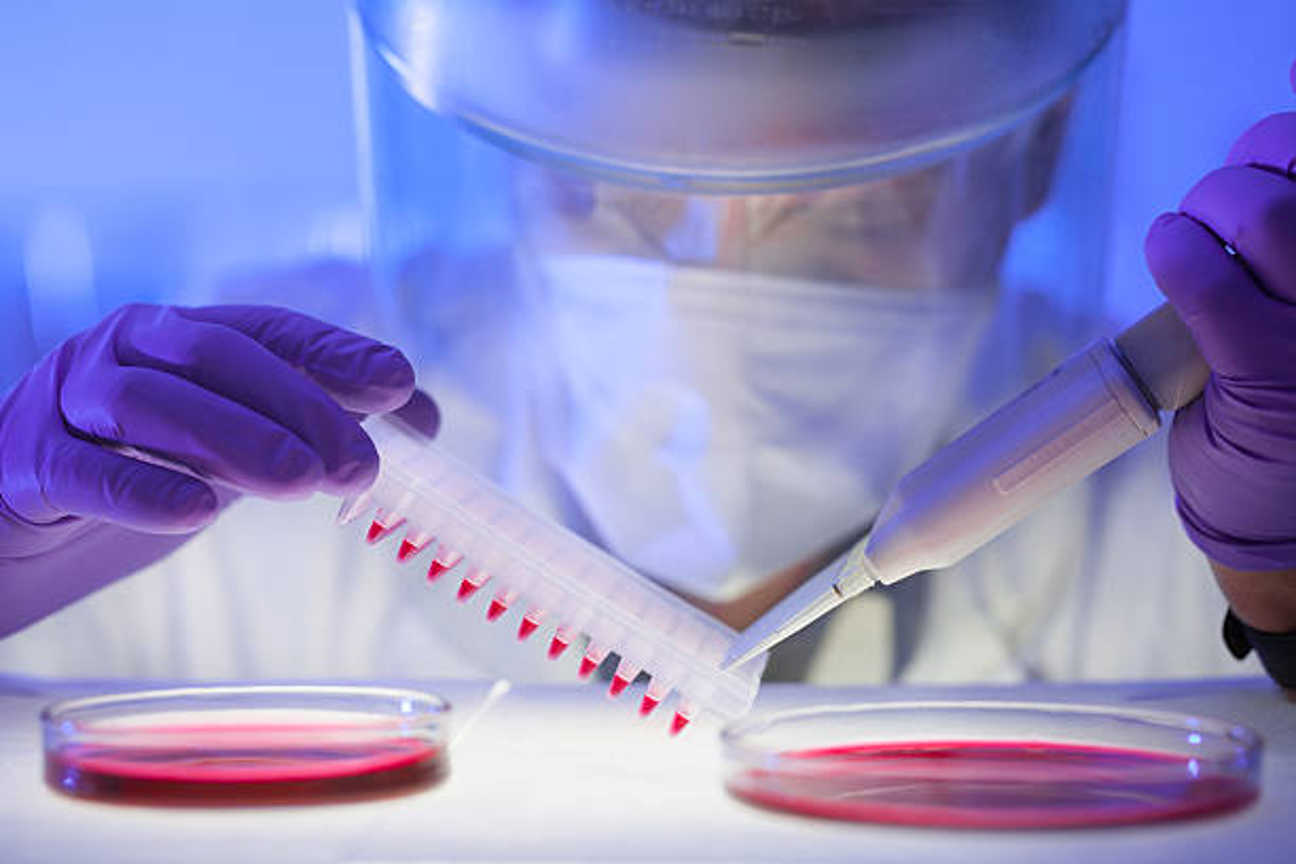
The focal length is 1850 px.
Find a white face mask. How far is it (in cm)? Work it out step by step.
Pixel: (740, 407)
Endpoints: (541, 420), (960, 390)
Size in the image = sqrt((960 - 541)**2 + (420 - 390)**2) = 420 px
Actual size ~ 13.5 cm
Distance from the camera = focal length * actual size / size in the image = 1850 * 13.5 / 420 = 59.5 cm
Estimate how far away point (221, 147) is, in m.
0.740
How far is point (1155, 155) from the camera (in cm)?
67.7
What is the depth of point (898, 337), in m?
0.590
